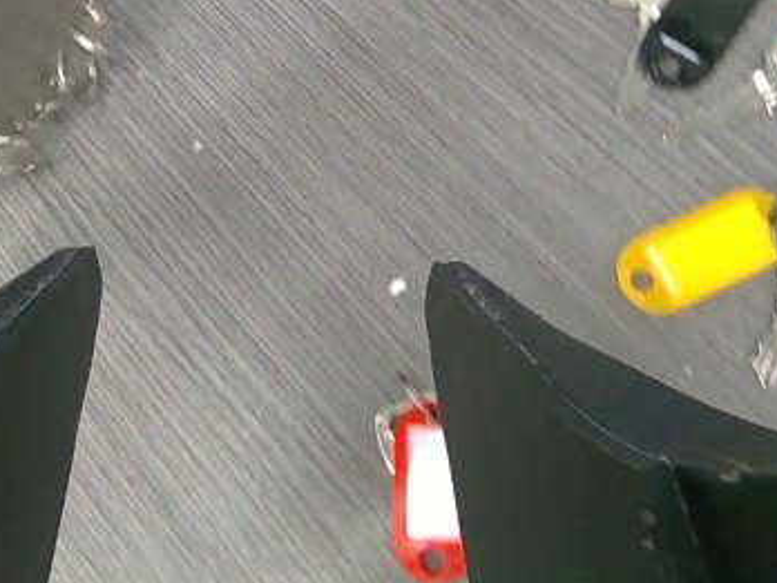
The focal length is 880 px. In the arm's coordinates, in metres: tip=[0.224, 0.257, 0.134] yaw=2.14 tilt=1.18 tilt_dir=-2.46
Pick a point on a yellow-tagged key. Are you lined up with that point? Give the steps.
Yellow-tagged key: pixel (713, 246)
Going straight down, the gripper lands at: (371, 346)
Offset right in the image ≈ 0.095 m
Offset up in the image ≈ 0.024 m
Image right, in the arm's axes = (cos(yaw), sin(yaw)) = (cos(2.14), sin(2.14)) = (-0.539, 0.842)
Image up, in the arm's axes = (-sin(yaw), cos(yaw)) = (-0.842, -0.539)
Move = offset right * image right + offset up * image up = 0.095 * (-0.539, 0.842) + 0.024 * (-0.842, -0.539) = (-0.071, 0.067) m
New position = tip + move = (0.224, 0.257) + (-0.071, 0.067) = (0.153, 0.324) m
Length of the move = sqrt((-0.071)^2 + 0.067^2) = 0.098 m
Lined up (within 0.02 m)? 0.098 >= 0.02, so no
